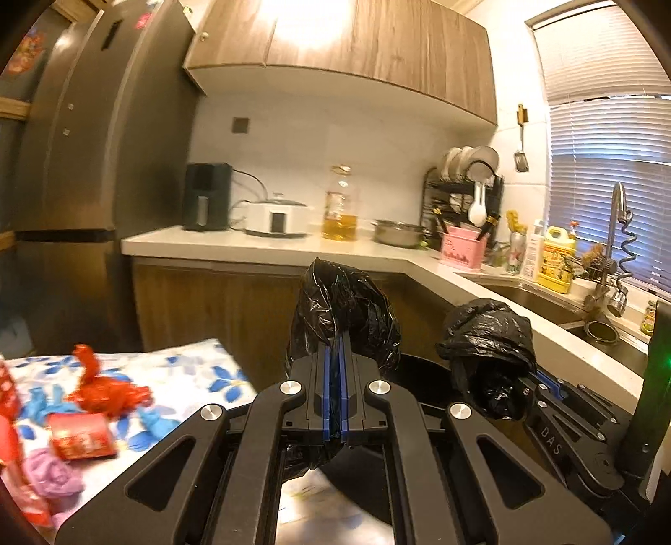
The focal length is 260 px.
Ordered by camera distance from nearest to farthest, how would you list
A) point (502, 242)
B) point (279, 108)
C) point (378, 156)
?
point (502, 242)
point (279, 108)
point (378, 156)

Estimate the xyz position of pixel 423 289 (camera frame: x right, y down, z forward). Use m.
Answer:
(0.272, 0.044, 0.754)

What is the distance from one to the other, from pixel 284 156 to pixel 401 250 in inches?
29.12

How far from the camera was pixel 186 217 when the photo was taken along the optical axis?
0.957 meters

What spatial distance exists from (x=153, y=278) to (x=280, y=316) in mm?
466

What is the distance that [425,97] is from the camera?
3.005 feet

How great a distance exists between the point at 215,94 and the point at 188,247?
0.948 meters

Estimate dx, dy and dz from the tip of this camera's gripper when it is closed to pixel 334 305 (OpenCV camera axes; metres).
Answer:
(0.001, -0.020, -0.004)

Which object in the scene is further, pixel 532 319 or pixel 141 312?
pixel 141 312

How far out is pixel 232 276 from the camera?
773 mm

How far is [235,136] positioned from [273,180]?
32.2cm

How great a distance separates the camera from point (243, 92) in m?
1.047

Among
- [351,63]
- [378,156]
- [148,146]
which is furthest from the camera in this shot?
[378,156]

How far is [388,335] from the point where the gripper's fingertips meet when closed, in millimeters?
31

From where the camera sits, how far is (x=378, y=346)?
0.135m

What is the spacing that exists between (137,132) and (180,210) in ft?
1.861

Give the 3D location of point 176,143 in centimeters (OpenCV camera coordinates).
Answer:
(-73.0, -60.8, 92.8)

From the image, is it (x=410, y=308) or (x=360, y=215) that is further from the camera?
(x=360, y=215)

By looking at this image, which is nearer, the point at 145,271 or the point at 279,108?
the point at 145,271

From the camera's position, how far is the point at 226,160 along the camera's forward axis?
1.150 metres

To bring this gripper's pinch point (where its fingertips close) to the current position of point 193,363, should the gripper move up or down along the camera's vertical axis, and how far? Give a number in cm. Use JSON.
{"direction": "down", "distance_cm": 13.4}

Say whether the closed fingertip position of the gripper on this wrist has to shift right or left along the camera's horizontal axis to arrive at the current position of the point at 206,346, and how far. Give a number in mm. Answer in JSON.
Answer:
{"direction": "left", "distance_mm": 271}

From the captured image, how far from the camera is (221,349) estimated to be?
1.615ft

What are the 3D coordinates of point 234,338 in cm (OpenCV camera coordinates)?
(-34.0, 21.9, 82.4)

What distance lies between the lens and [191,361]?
428mm

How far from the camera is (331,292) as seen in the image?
130 millimetres

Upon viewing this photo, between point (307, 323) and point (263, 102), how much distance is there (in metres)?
1.394
